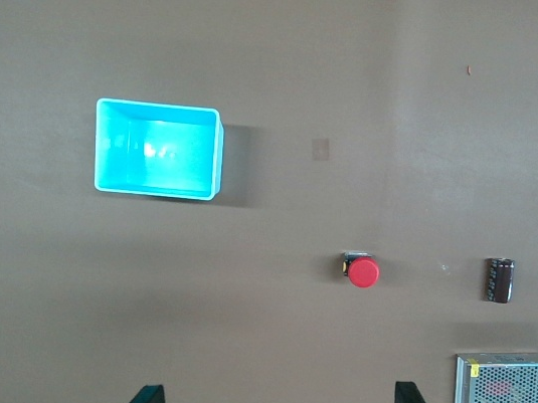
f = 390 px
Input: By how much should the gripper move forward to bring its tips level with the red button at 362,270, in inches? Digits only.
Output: 12.7
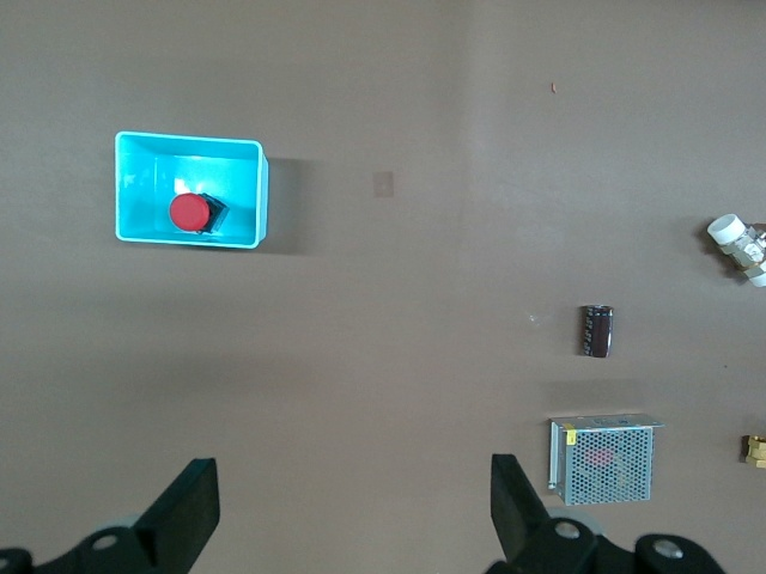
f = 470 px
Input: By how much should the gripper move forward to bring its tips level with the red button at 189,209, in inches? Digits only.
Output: 12.1
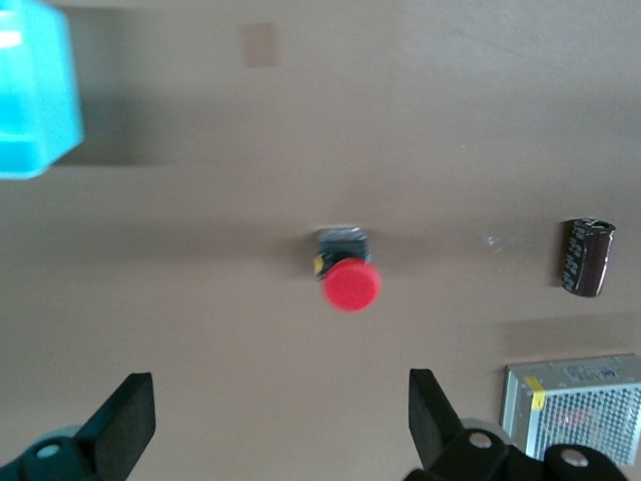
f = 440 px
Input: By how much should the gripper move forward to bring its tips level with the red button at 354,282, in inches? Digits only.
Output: 5.0
